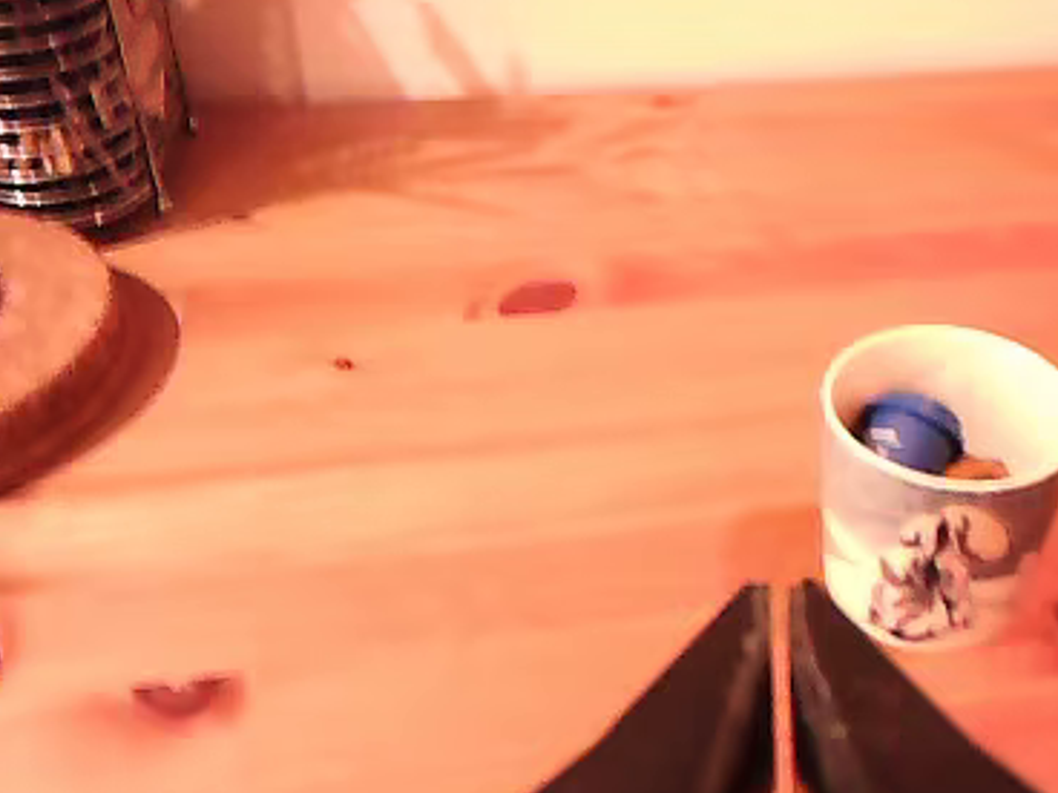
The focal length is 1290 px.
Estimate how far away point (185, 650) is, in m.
0.43
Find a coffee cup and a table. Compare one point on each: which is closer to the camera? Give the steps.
Coffee cup: at (947, 501), depth: about 38.8 cm
Table: at (432, 501), depth: about 48.7 cm
Comparison: 38.8 < 48.7
Answer: coffee cup
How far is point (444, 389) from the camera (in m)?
0.54
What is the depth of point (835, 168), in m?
0.71
